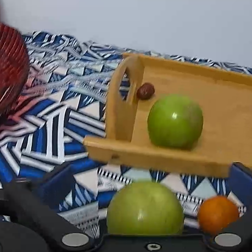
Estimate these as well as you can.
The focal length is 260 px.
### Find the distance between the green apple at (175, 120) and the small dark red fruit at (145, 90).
approx. 11.1 centimeters

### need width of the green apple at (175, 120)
approx. 5.5 centimeters

